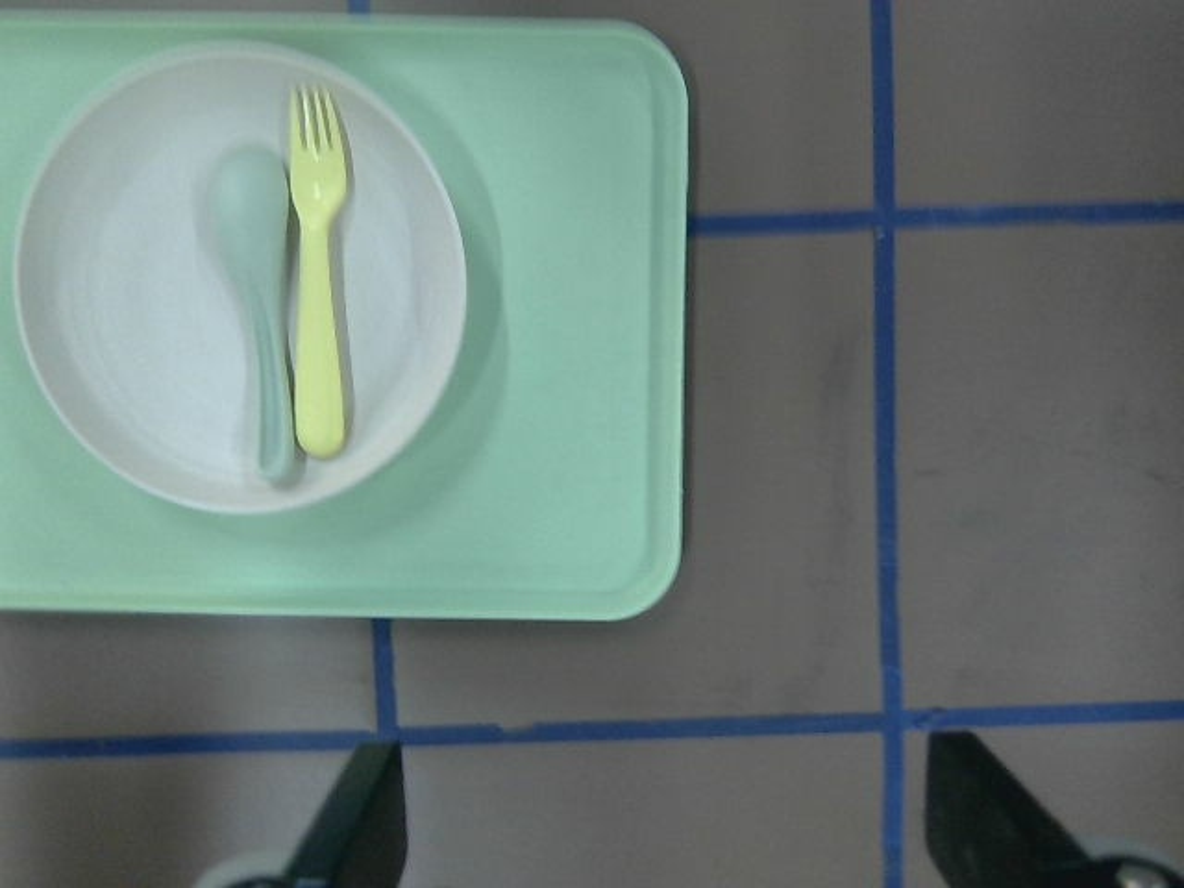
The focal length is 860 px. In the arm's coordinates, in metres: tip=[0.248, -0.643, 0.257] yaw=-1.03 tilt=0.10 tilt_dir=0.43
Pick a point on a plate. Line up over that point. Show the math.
Plate: pixel (130, 313)
Where the gripper would land: (621, 568)
Gap right in the image ≈ -0.224 m
Gap up in the image ≈ 0.125 m
Image right, in the arm's axes = (cos(yaw), sin(yaw)) = (cos(-1.03), sin(-1.03)) = (0.515, -0.857)
Image up, in the arm's axes = (-sin(yaw), cos(yaw)) = (0.857, 0.515)
Move = gap right × image right + gap up × image up = -0.224 × (0.515, -0.857) + 0.125 × (0.857, 0.515) = (-0.008, 0.256) m
Goal = tip + move = (0.248, -0.643) + (-0.008, 0.256) = (0.240, -0.387) m
Distance to move = √((-0.008)² + 0.256²) = 0.256 m
Already lined up (within 0.02 m)? 0.256 ≥ 0.02, so no
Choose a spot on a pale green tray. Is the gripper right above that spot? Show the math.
Pale green tray: pixel (531, 507)
Where the gripper would land: (621, 568)
Gap right in the image ≈ -0.041 m
Gap up in the image ≈ 0.031 m
Image right, in the arm's axes = (cos(yaw), sin(yaw)) = (cos(-1.03), sin(-1.03)) = (0.515, -0.857)
Image up, in the arm's axes = (-sin(yaw), cos(yaw)) = (0.857, 0.515)
Move = gap right × image right + gap up × image up = -0.041 × (0.515, -0.857) + 0.031 × (0.857, 0.515) = (0.005, 0.051) m
Goal = tip + move = (0.248, -0.643) + (0.005, 0.051) = (0.253, -0.592) m
Distance to move = √(0.005² + 0.051²) = 0.051 m
Lined up (within 0.02 m)? 0.051 ≥ 0.02, so no
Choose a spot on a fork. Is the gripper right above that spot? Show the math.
Fork: pixel (319, 174)
Where the gripper would land: (621, 568)
Gap right in the image ≈ -0.131 m
Gap up in the image ≈ 0.184 m
Image right, in the arm's axes = (cos(yaw), sin(yaw)) = (cos(-1.03), sin(-1.03)) = (0.515, -0.857)
Image up, in the arm's axes = (-sin(yaw), cos(yaw)) = (0.857, 0.515)
Move = gap right × image right + gap up × image up = -0.131 × (0.515, -0.857) + 0.184 × (0.857, 0.515) = (0.090, 0.207) m
Goal = tip + move = (0.248, -0.643) + (0.090, 0.207) = (0.338, -0.436) m
Distance to move = √(0.090² + 0.207²) = 0.226 m
Lined up (within 0.02 m)? 0.226 ≥ 0.02, so no
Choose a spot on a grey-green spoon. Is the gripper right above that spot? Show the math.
Grey-green spoon: pixel (248, 193)
Where the gripper would land: (621, 568)
Gap right in the image ≈ -0.162 m
Gap up in the image ≈ 0.175 m
Image right, in the arm's axes = (cos(yaw), sin(yaw)) = (cos(-1.03), sin(-1.03)) = (0.515, -0.857)
Image up, in the arm's axes = (-sin(yaw), cos(yaw)) = (0.857, 0.515)
Move = gap right × image right + gap up × image up = -0.162 × (0.515, -0.857) + 0.175 × (0.857, 0.515) = (0.067, 0.229) m
Goal = tip + move = (0.248, -0.643) + (0.067, 0.229) = (0.315, -0.414) m
Distance to move = √(0.067² + 0.229²) = 0.239 m
Lined up (within 0.02 m)? 0.239 ≥ 0.02, so no
